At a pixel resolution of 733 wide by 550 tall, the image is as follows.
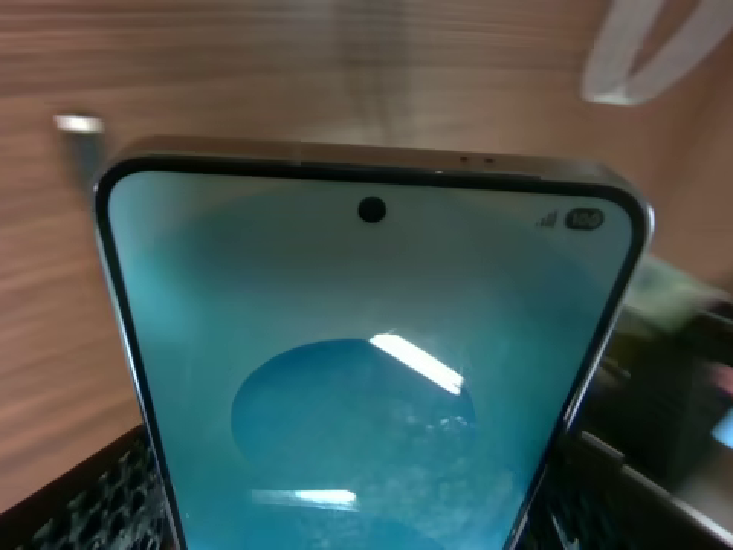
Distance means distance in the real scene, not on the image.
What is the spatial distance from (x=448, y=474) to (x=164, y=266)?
5.9 cm

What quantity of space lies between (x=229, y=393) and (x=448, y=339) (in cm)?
3.5

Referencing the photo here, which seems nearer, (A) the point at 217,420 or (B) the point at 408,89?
(A) the point at 217,420

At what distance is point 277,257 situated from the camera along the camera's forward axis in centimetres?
6.6

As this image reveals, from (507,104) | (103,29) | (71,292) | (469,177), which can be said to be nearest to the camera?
(469,177)

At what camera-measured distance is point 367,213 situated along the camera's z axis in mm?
63

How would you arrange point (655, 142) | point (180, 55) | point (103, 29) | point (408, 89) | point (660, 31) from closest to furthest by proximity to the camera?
point (103, 29)
point (180, 55)
point (408, 89)
point (660, 31)
point (655, 142)

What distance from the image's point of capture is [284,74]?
0.215m

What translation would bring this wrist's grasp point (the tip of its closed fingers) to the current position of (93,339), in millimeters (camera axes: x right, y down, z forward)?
(-128, -3, 138)

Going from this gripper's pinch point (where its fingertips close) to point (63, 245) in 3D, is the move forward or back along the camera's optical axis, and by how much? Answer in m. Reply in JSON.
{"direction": "forward", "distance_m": 0.101}

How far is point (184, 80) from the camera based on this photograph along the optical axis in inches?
7.42

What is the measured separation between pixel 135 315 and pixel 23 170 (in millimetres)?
141

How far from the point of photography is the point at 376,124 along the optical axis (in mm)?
269

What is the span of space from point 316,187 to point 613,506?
0.058 meters

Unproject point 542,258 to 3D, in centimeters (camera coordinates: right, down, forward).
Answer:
(2.4, -0.2, 6.7)

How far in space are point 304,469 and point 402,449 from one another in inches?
0.70

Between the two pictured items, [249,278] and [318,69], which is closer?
[249,278]

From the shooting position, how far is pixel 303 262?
0.066 metres

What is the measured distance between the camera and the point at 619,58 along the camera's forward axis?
397 mm

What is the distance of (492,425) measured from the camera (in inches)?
3.23

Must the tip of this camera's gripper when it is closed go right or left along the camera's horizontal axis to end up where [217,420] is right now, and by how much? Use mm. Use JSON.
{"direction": "left", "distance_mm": 21}

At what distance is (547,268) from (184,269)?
4.9 cm

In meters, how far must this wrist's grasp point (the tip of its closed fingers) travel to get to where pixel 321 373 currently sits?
0.027

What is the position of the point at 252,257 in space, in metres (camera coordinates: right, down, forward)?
(-0.015, -0.002, 0.066)

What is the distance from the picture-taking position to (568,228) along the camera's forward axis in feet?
0.213

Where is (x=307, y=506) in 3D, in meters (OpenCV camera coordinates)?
(-0.011, 0.043, 0.092)

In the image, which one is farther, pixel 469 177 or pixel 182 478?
pixel 182 478
